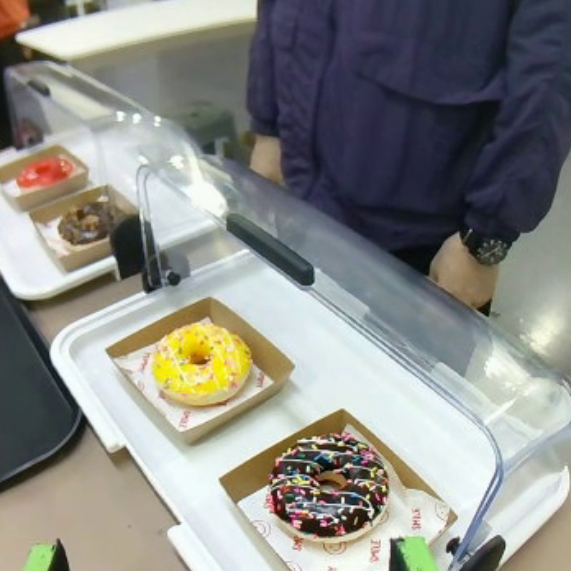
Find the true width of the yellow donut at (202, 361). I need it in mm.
Roughly 91mm.

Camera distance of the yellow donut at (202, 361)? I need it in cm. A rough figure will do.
I'd say 57cm.

